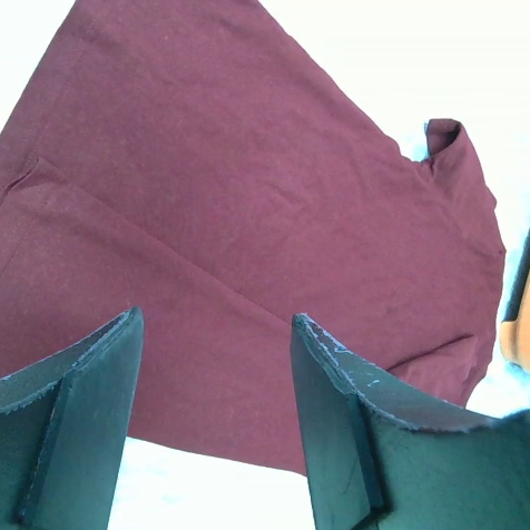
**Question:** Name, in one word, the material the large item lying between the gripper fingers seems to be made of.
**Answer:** Fabric

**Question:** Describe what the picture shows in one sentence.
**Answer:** A creased maroon cloth item, possibly a garment, lies on a white surface beneath two dark green gripper fingers, with part of an orange and black object at the right edge.

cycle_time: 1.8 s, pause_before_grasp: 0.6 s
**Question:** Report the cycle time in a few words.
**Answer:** 1.8 s

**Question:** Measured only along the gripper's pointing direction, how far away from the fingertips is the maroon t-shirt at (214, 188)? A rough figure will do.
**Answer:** Approx. 179 mm.

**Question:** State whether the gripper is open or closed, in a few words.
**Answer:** The gripper is open.

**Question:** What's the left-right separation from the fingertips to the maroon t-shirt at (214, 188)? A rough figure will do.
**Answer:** Best guess: 11 mm left.

